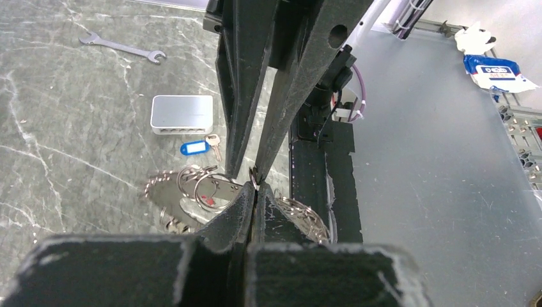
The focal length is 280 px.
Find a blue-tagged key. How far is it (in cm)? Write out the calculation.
Pixel: (196, 147)
Edge pixels: (180, 150), (209, 145)
Apparent span = √((209 − 180)² + (150 − 145)²) = 29 px
True span ≈ 5.0 cm
Depth = focal length × true span / apparent span = 280 × 5.0 / 29 = 48.3 cm
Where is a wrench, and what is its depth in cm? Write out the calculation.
Pixel: (92, 39)
Edge pixels: (85, 37), (156, 56)
Apparent span = √((156 − 85)² + (56 − 37)²) = 73 px
True span ≈ 14.9 cm
Depth = focal length × true span / apparent span = 280 × 14.9 / 73 = 57.2 cm
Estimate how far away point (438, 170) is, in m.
0.538
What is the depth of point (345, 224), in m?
0.456
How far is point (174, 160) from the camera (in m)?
0.463
